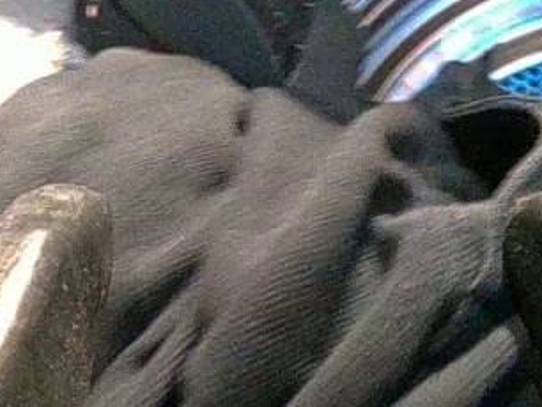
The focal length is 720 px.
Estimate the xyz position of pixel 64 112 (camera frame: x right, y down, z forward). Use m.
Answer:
(-0.042, -0.018, 0.142)

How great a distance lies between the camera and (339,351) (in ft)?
0.323

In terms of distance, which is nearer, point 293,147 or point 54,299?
point 54,299

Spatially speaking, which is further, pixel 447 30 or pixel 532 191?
pixel 447 30

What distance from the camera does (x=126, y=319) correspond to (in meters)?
0.103

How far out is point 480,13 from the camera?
2.258ft

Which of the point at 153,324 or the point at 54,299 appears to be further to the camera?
the point at 153,324

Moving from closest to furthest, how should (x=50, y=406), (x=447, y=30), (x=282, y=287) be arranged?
(x=50, y=406) < (x=282, y=287) < (x=447, y=30)

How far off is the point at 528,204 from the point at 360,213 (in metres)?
0.023

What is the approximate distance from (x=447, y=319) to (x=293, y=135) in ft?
0.142

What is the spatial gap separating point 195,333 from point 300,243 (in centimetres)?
2.0

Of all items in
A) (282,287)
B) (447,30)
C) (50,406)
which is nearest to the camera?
(50,406)

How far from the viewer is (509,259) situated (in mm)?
100

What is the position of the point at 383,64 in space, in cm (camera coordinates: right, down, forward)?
(10.6, -13.3, 70.2)

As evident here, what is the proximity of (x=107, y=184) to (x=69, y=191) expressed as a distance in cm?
3.2

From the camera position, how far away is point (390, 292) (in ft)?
0.326

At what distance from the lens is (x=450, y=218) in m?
0.106

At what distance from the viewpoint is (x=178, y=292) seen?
10.5cm

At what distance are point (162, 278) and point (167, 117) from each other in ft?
0.125

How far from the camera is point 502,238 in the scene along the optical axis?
0.336 feet

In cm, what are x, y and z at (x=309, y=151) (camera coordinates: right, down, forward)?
(0.6, -0.9, 12.1)

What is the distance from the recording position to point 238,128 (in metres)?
0.128
